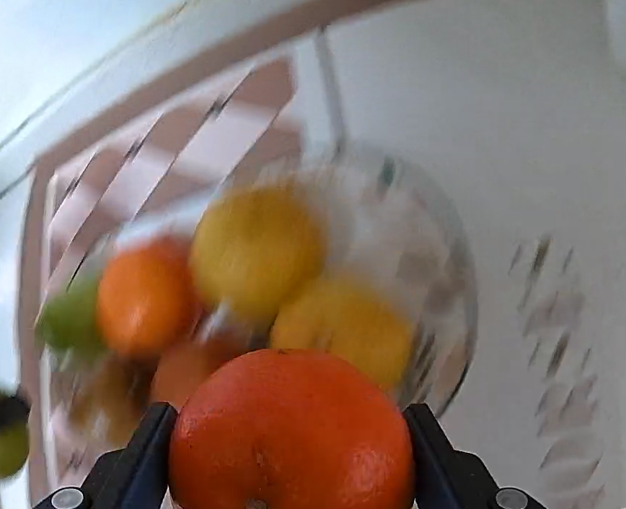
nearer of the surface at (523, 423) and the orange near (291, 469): orange near (291, 469)
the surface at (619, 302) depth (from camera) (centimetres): 17
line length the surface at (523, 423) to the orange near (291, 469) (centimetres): 14
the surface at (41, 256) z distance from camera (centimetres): 35
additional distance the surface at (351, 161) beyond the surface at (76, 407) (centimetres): 5
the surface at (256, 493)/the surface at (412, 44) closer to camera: surface at (256, 493)
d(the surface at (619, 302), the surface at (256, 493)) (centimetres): 18
